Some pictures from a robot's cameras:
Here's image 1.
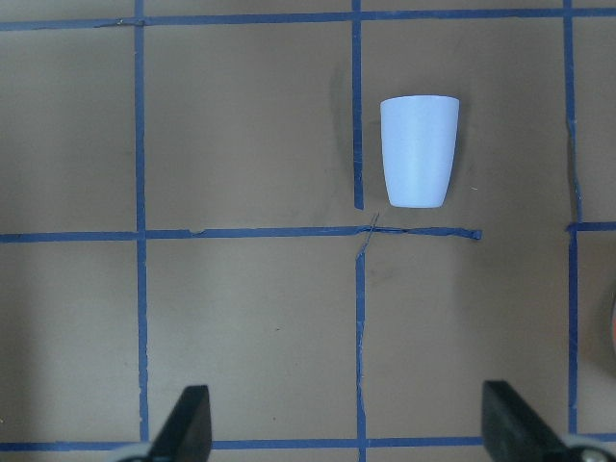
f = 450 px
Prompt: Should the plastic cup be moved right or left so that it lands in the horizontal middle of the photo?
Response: left

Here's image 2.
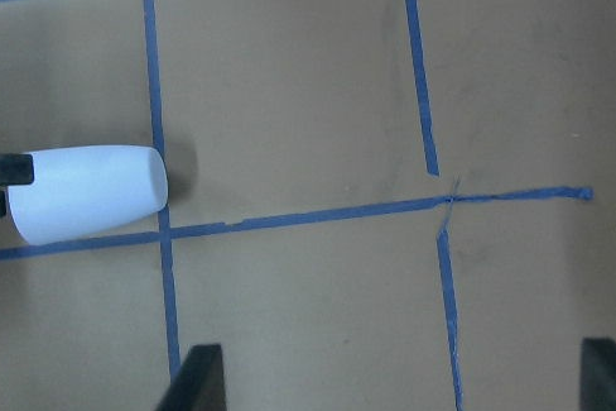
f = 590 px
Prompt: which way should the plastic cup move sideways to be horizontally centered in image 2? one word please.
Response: right

